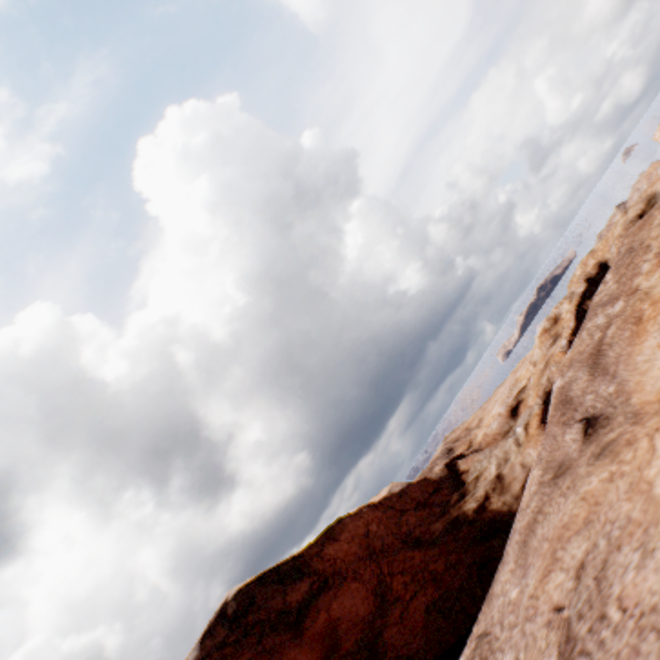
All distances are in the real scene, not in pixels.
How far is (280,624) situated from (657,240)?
22.4 meters

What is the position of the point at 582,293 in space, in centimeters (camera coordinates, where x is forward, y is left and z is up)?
(3862, -1776, 252)

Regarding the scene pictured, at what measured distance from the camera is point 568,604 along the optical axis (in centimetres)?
849

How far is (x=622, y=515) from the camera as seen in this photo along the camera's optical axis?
8.66 meters

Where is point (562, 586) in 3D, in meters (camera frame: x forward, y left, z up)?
(9.40, -3.93, -4.26)

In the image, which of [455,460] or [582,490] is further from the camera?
[455,460]

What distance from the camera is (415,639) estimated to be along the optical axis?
79.4 feet

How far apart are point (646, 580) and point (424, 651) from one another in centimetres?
1971

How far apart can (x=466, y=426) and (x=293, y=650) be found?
1197 inches

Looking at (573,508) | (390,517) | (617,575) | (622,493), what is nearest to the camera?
(617,575)

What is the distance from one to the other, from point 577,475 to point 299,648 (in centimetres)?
1636

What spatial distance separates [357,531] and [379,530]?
4.33 ft

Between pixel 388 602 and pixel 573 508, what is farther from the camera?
pixel 388 602

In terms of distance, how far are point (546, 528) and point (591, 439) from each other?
365 cm

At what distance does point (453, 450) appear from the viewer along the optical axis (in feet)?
147

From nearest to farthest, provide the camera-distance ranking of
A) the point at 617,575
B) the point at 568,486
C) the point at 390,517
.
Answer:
the point at 617,575, the point at 568,486, the point at 390,517

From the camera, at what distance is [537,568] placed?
11.2 m

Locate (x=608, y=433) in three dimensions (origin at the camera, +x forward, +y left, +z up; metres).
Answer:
(14.40, -7.27, -2.68)

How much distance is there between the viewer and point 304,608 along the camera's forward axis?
26191 millimetres

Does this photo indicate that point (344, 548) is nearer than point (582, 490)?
No

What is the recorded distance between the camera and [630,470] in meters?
9.80

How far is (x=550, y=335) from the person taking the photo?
40083 millimetres

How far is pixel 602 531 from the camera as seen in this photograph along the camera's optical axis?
9.06 metres
